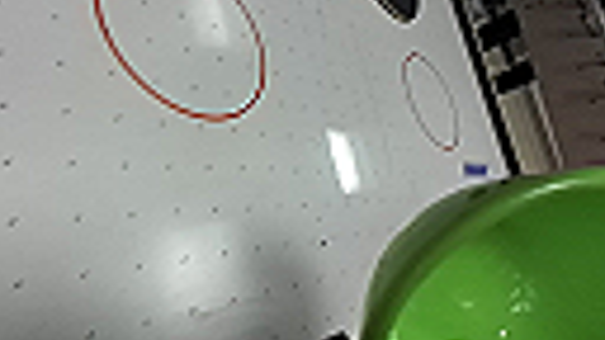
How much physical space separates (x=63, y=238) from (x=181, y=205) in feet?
0.20

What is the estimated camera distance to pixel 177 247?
0.22 meters

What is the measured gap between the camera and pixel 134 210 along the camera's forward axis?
21.1 cm

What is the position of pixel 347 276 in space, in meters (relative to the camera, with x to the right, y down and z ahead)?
(0.032, 0.078, 0.315)

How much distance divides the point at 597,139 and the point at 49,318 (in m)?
1.94

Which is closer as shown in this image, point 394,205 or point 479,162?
point 394,205

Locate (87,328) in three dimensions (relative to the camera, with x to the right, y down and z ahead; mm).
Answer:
(-93, 68, 181)

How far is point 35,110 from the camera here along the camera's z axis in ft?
0.62

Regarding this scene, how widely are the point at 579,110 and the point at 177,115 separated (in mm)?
1883

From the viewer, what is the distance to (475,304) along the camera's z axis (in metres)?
0.16

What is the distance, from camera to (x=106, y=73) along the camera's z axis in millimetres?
221

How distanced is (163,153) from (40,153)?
0.06 m

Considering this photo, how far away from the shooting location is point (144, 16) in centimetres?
24.8

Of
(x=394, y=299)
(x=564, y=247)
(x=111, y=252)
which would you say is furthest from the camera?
(x=111, y=252)

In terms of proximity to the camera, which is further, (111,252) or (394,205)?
(394,205)

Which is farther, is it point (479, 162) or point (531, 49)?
point (531, 49)

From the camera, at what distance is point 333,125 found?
359mm

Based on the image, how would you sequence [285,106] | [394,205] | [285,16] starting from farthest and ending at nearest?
1. [394,205]
2. [285,16]
3. [285,106]

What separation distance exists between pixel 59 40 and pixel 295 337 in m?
0.21

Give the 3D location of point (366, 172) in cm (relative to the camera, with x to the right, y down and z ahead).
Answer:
(5.5, 0.2, 37.4)

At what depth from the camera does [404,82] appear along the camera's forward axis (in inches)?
18.96

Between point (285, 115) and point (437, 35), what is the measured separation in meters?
0.38

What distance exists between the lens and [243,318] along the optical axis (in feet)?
0.79
